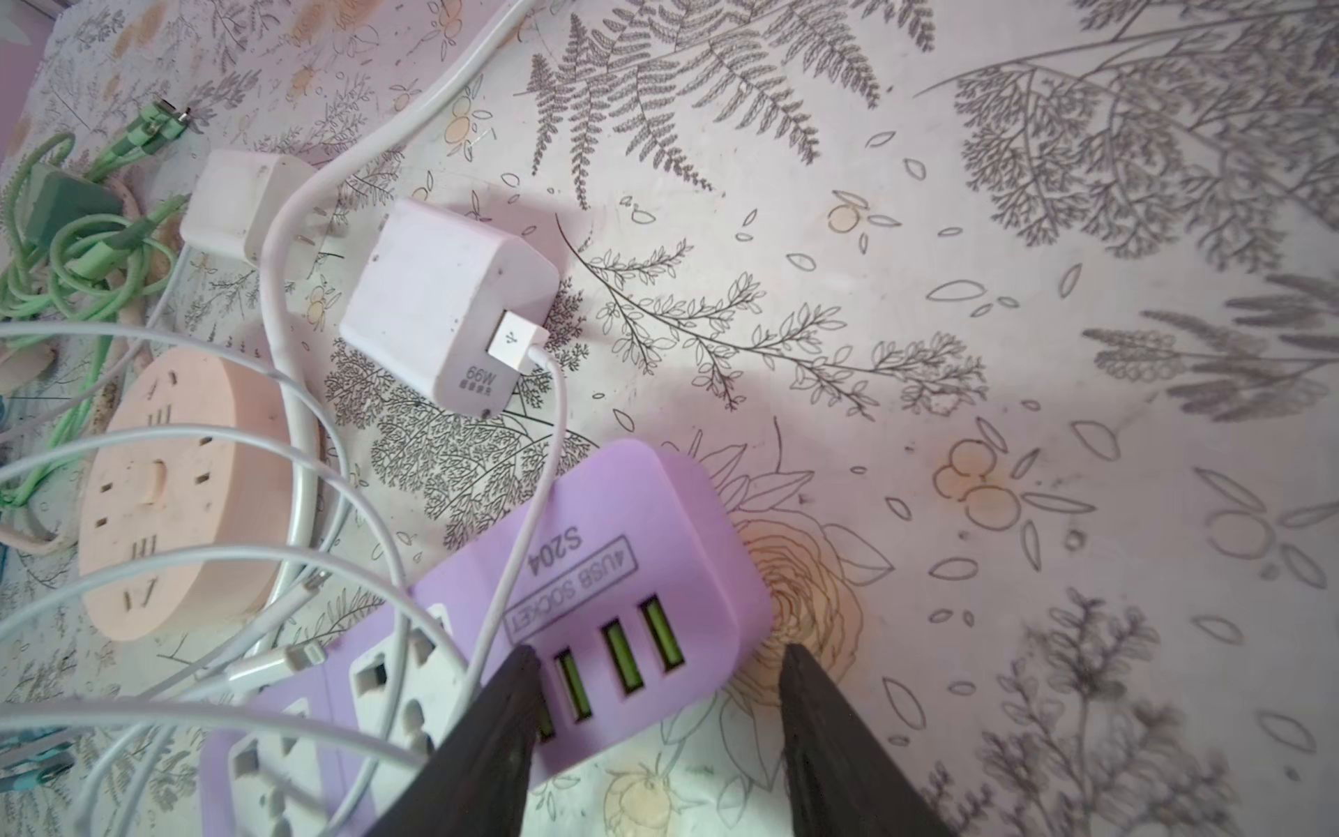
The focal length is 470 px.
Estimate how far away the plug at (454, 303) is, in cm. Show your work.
Physical span ≈ 4.7 cm
Opposite edges: (414, 389), (491, 227)
Apparent span = √((491 − 414)² + (389 − 227)²) = 179 px
Distance from the camera = focal length × physical span / apparent span = 470 × 4.7 / 179 = 12.3 cm
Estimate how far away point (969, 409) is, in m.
0.10
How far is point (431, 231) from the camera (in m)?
0.14
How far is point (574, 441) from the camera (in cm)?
13.9
